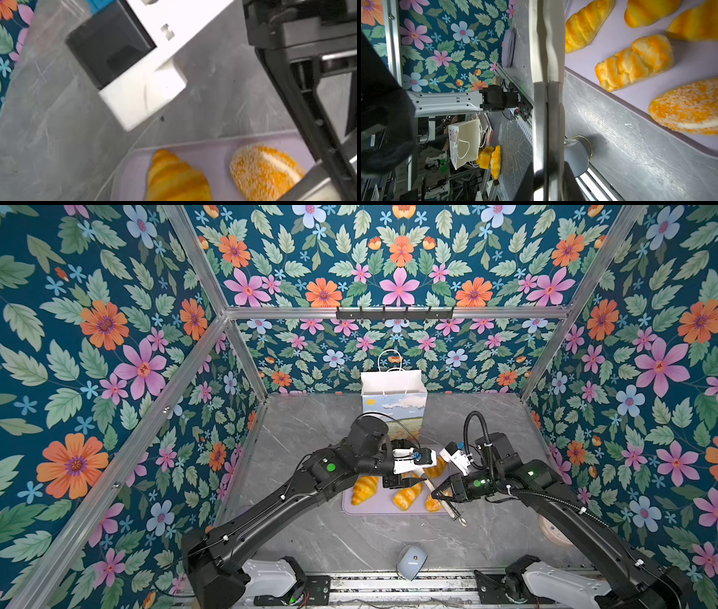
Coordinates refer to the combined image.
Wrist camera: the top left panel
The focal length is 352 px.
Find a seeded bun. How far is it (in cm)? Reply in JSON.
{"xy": [265, 177], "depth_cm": 34.7}
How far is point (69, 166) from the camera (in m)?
0.517
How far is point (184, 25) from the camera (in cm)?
14.7
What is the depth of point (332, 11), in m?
0.130
